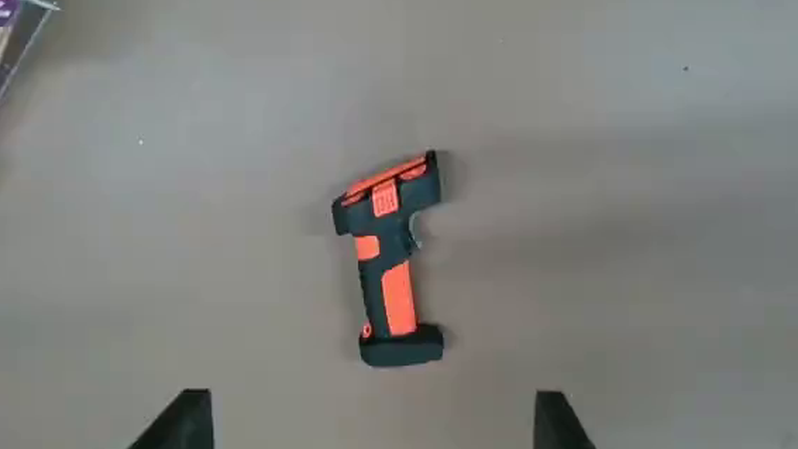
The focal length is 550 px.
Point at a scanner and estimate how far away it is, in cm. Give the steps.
Position in the image: (388, 259)
Edge pixels: (384, 172), (398, 365)
Size in pixels = sqrt((398 - 384)^2 + (365 - 172)^2) = 194 px
Physical size ≈ 18.6 cm
Distance from the camera = focal length * physical size / size in pixels = 550 * 18.6 / 194 = 52.7 cm
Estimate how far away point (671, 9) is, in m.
0.491
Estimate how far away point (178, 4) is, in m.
0.491
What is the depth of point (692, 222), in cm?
52.1
